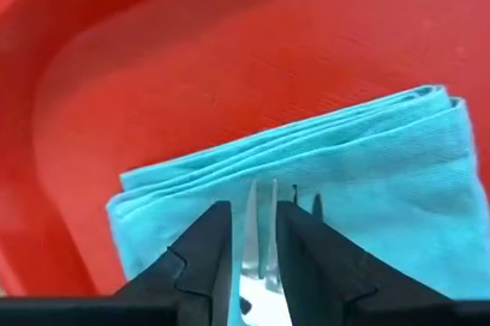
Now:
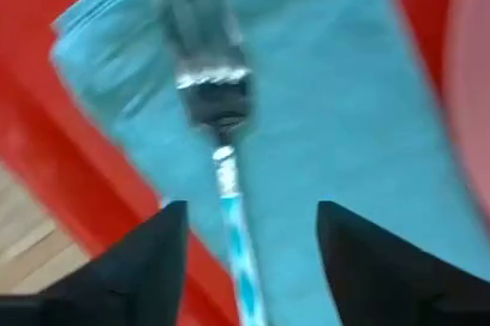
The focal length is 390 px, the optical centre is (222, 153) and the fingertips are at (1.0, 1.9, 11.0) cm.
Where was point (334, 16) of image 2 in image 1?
[433, 254]
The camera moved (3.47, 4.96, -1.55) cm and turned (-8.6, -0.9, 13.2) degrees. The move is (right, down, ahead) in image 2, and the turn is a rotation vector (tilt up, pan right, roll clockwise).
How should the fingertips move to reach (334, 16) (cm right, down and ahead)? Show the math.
In image 1: (433, 254)
Lens distortion: small
With the camera's turn undone = (433, 254) rotated by (8.6, 0.9, -13.2) degrees = (448, 144)
Shift in y = 144 - 16 = 128 px
Pixels from centre = 144 - 153 = -9 px
Depth = (focal length · move down - pixels from centre · move ahead) / shift = (390 · 4.96 - (-9) · (-1.55)) / 128 = (1934.4 - 13.95) / 128 = 1920.45 / 128 = 15.0 cm
Right of the camera = (x - centre x) · depth / focal length = (334 - 222) · 15.0 / 390 = 4.3 cm
Down from the camera = (y - centre y) · depth / focal length = (16 - 153) · 15.0 / 390 = -5.3 cm
Offset = (right, down, depth) - fingertips = (4.3, -5.3, 15.0) - (1.0, 1.9, 11.0) = (3.3, -7.2, 4.0) cm
Would the fingertips close on that exact spot? no
